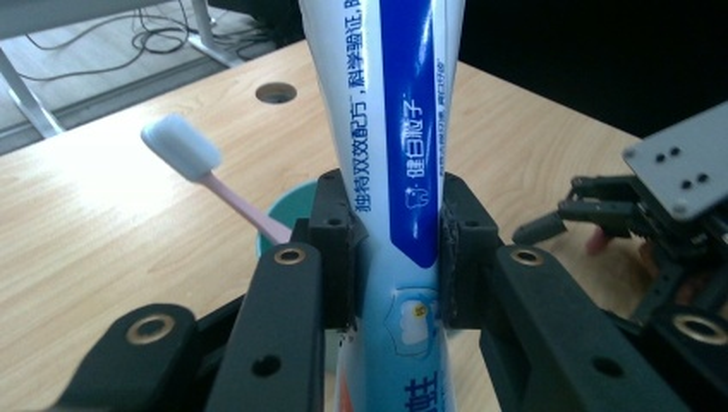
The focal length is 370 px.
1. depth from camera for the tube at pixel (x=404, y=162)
Close to 8.6 centimetres.
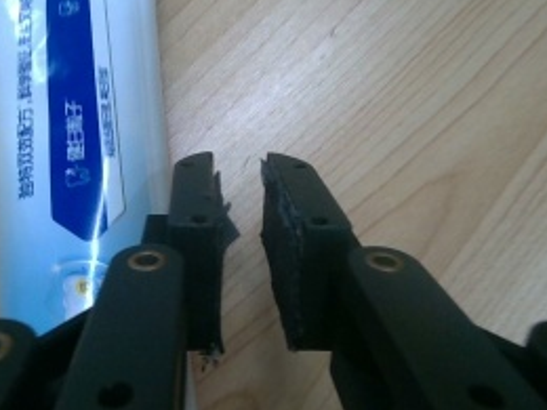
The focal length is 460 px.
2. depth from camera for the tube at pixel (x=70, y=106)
Close to 9.9 centimetres.
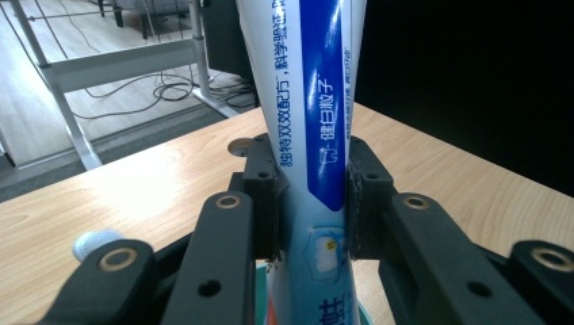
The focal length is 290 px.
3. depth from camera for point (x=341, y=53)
Close to 8.0 centimetres.
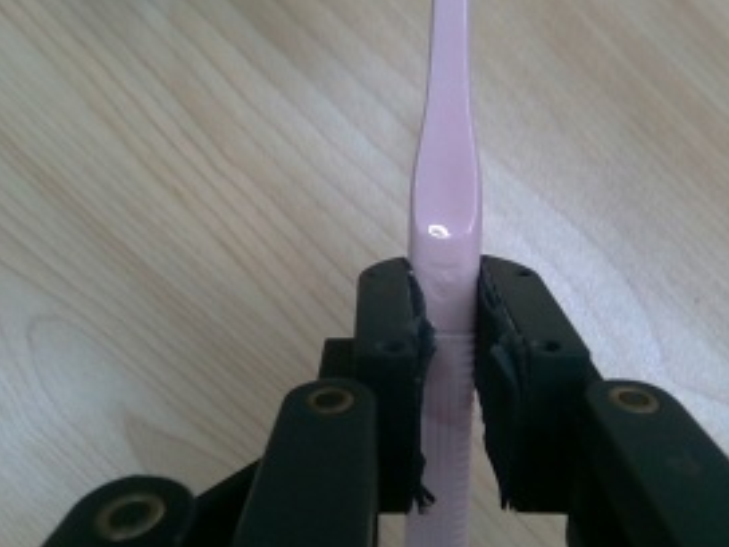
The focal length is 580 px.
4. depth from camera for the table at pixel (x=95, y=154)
Close to 18.5 centimetres.
